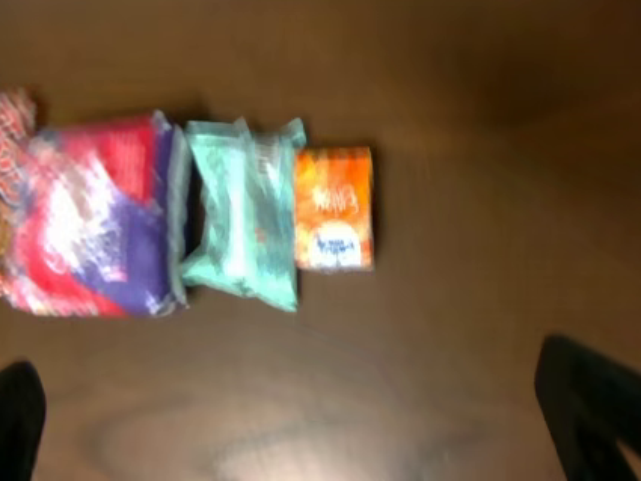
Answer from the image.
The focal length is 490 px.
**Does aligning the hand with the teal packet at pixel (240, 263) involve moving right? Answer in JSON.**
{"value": false}

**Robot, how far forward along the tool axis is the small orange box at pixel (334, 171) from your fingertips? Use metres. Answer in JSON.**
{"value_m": 0.232}

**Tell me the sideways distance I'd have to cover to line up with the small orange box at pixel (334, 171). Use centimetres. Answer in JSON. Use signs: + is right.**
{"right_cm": 3.7}

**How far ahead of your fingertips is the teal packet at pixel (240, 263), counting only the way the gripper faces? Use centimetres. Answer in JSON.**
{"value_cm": 20.7}

